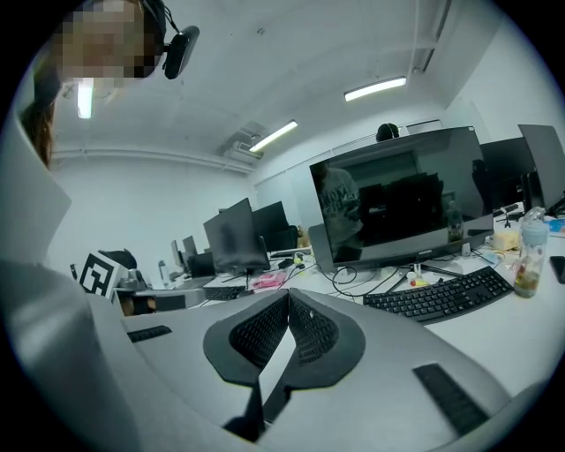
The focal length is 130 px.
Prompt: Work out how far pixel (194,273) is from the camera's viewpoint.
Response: Estimated at 113 cm.

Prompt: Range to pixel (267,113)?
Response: 247 cm.

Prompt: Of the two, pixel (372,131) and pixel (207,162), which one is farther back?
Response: Pixel (207,162).

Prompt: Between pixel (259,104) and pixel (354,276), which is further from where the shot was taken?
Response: Pixel (259,104) is more distant.

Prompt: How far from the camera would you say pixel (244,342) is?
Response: I'd estimate 6 cm.

